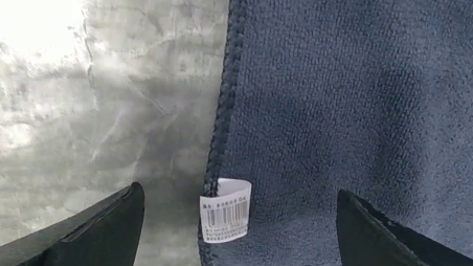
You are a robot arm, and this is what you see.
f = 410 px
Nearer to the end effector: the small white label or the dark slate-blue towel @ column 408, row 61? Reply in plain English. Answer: Nearer: the small white label
